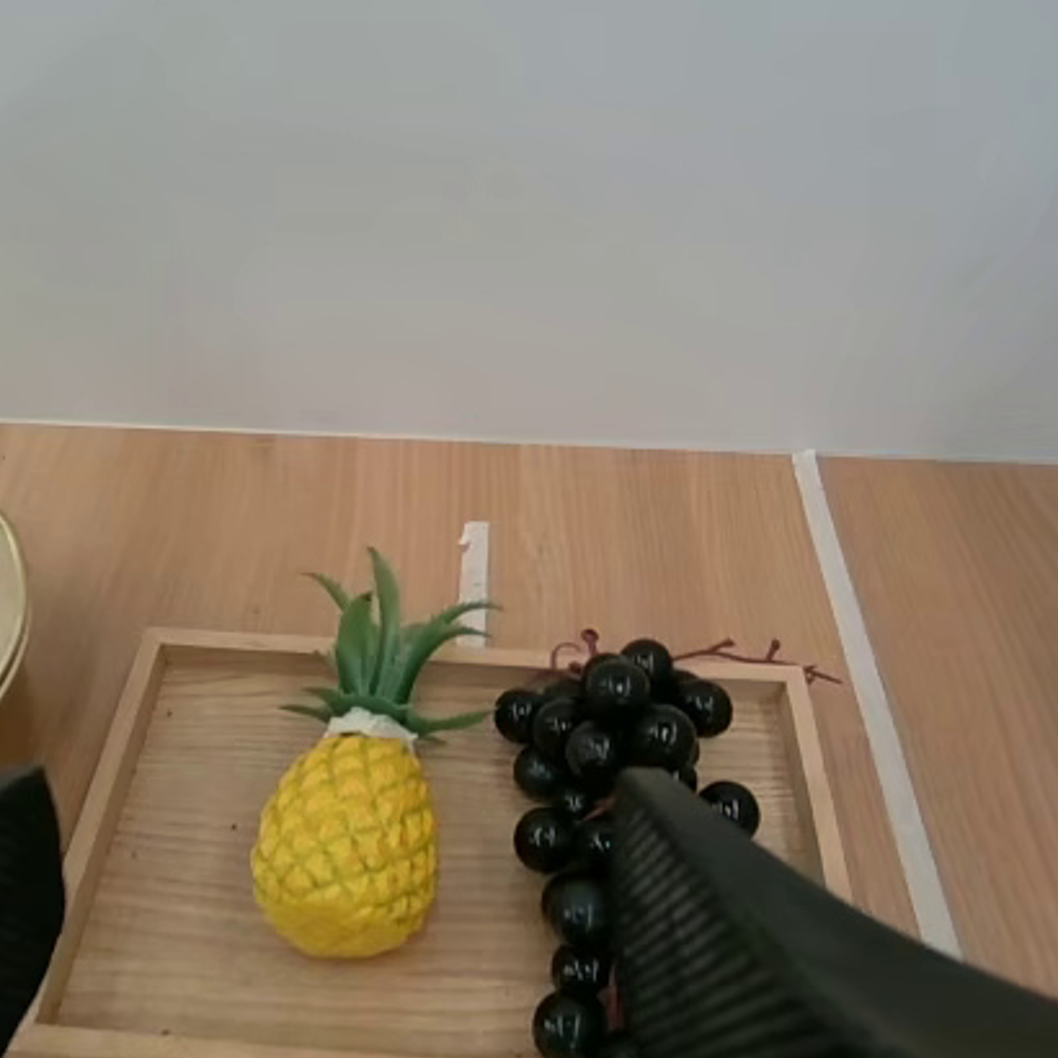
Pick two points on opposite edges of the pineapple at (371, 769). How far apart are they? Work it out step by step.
Actual span ≈ 11.0 cm
Edge pixels: (332, 956), (402, 628)
Span in pixels = √((402 − 332)² + (956 − 628)²) = 335 px
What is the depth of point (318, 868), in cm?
29.2
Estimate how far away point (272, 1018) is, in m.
0.316
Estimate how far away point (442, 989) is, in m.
0.322
